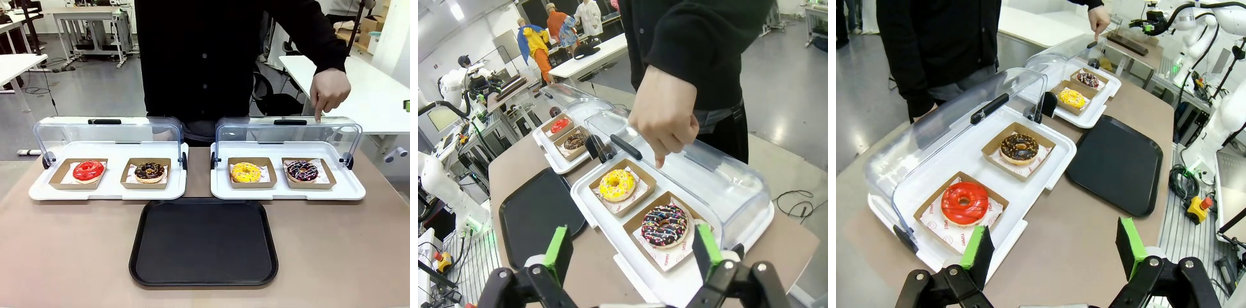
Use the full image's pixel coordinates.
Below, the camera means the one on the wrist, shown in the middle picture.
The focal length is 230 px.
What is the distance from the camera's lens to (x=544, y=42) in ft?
11.26

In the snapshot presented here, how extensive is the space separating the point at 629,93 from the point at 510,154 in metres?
2.17

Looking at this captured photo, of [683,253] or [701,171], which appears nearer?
[683,253]

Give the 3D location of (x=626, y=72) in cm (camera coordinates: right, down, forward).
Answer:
(5.1, -139.5, 355.7)

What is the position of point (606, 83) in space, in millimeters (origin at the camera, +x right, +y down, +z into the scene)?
(-258, -1157, 3441)

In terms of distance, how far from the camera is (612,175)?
59.3 cm

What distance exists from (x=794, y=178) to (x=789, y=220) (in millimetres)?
1080

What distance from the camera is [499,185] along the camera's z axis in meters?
0.84

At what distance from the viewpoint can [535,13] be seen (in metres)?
4.08

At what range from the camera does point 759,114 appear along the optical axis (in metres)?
1.73

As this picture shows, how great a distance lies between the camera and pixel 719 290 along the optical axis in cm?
7.5

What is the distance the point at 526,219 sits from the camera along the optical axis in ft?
2.11

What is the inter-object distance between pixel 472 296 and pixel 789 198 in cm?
164.8

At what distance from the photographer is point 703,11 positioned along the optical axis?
23.4 centimetres

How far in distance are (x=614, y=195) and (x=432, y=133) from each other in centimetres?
473.3

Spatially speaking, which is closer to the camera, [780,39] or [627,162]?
[627,162]

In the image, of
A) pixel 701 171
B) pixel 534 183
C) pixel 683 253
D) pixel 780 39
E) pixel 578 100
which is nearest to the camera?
pixel 683 253
